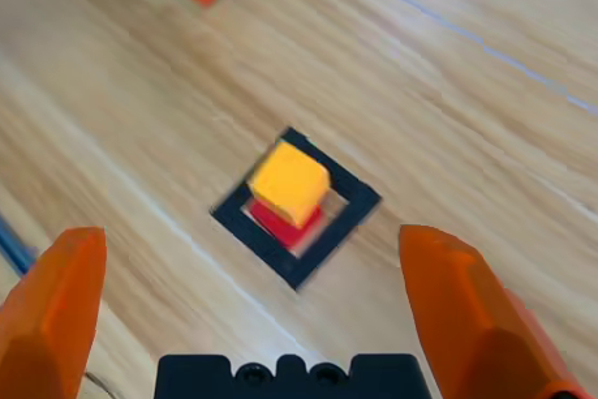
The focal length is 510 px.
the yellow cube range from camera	13.7 inches
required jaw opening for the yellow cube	1.9 inches
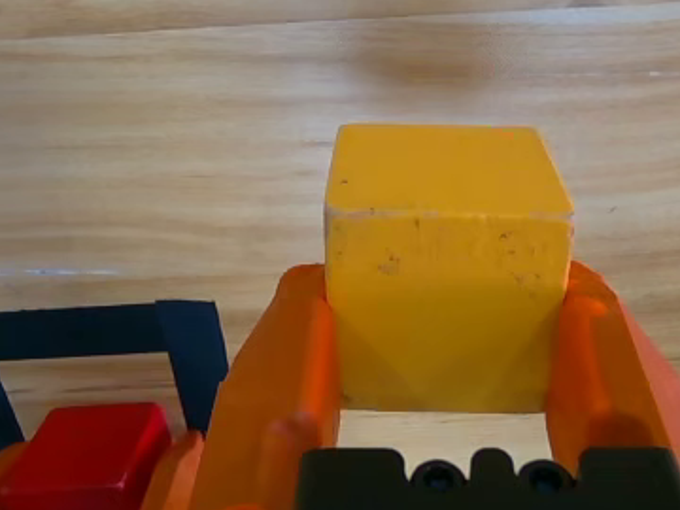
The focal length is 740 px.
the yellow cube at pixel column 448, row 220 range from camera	4.8 inches
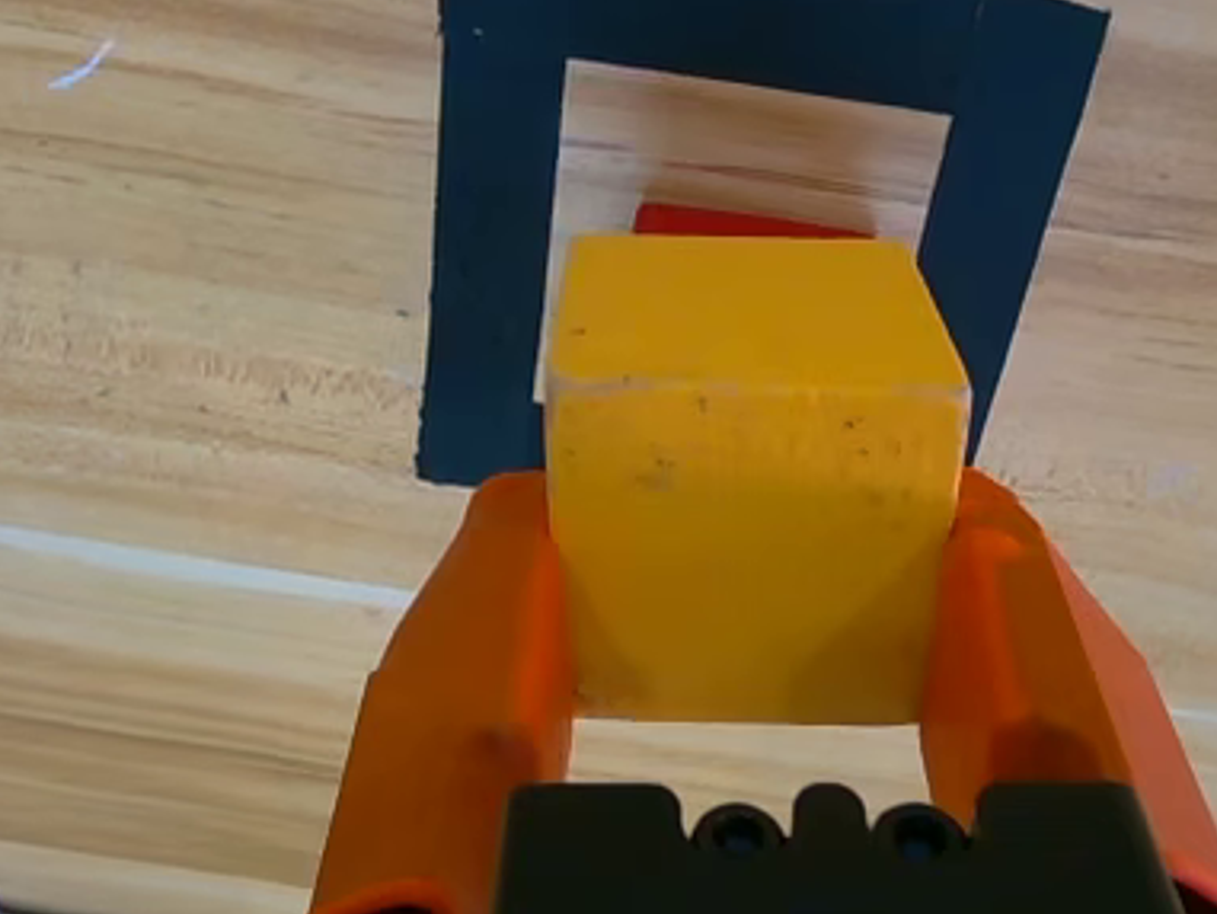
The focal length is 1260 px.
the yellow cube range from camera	4.8 inches
